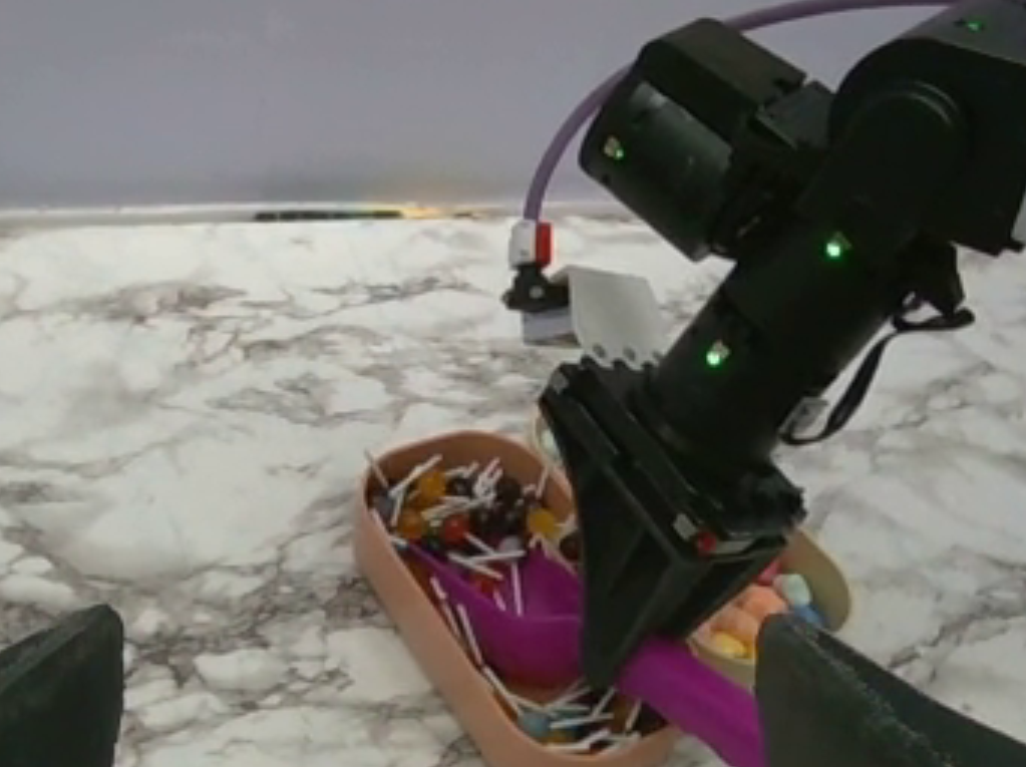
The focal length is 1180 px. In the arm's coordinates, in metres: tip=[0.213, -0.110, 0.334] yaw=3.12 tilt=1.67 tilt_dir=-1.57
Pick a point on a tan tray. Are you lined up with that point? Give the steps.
Tan tray: at (531, 765)
Where the gripper would land if lowered vertically: below the image
Gap right in the image ~ 0.083 m
Gap up in the image ~ 0.176 m
Image right, in the arm's axes = (cos(yaw), sin(yaw)) = (cos(3.12), sin(3.12)) = (-1.000, 0.022)
Image up, in the arm's axes = (-sin(yaw), cos(yaw)) = (-0.022, -1.000)
Move = gap right * image right + gap up * image up = 0.083 * (-1.000, 0.022) + 0.176 * (-0.022, -1.000) = (-0.087, -0.174) m
Goal = tip + move = (0.213, -0.110) + (-0.087, -0.174) = (0.126, -0.284) m
Distance to move = sqrt((-0.087)**2 + (-0.174)**2) = 0.195 m
Lined up (within 0.02 m)? 0.195 >= 0.02, so no
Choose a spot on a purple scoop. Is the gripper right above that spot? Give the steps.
Purple scoop: at (531, 645)
Where the gripper would land if lowered vertically: below the image
Gap right in the image ~ 0.083 m
Gap up in the image ~ 0.234 m
Image right, in the arm's axes = (cos(yaw), sin(yaw)) = (cos(3.12), sin(3.12)) = (-1.000, 0.022)
Image up, in the arm's axes = (-sin(yaw), cos(yaw)) = (-0.022, -1.000)
Move = gap right * image right + gap up * image up = 0.083 * (-1.000, 0.022) + 0.234 * (-0.022, -1.000) = (-0.088, -0.232) m
Goal = tip + move = (0.213, -0.110) + (-0.088, -0.232) = (0.125, -0.342) m
Distance to move = sqrt((-0.088)**2 + (-0.232)**2) = 0.248 m
Lined up (within 0.02 m)? 0.248 >= 0.02, so no
